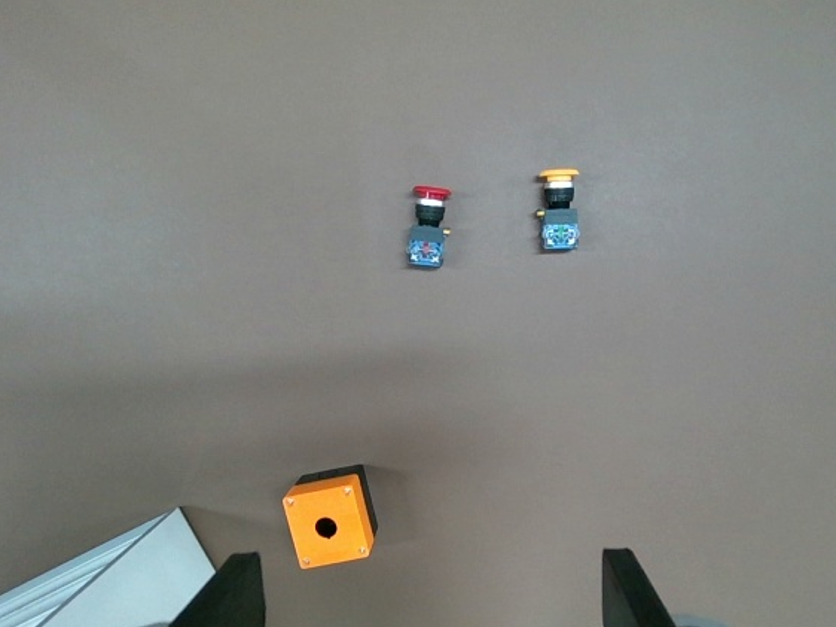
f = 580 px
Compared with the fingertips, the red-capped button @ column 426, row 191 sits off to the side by 1 inch to the left.
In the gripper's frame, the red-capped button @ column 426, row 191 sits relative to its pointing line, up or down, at 7 inches up.
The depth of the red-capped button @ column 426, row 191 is 22 inches.
